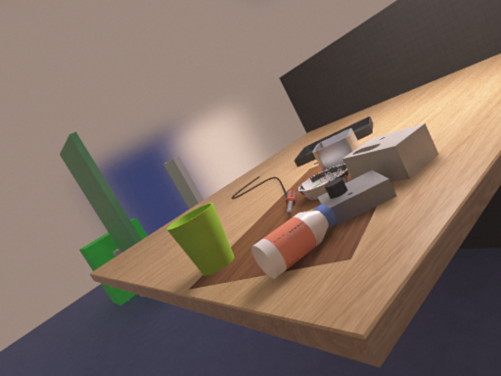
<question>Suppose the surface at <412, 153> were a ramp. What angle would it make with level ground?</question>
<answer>~90°</answer>
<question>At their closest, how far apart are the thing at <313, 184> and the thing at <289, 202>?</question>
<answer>~1.7 centimetres</answer>
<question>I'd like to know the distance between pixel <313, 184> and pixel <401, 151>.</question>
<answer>~22.7 centimetres</answer>
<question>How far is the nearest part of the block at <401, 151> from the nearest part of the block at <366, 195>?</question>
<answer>~0.7 centimetres</answer>
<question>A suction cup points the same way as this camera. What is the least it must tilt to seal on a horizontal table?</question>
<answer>~81°</answer>
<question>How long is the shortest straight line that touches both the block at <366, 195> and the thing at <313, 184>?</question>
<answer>~6.6 centimetres</answer>
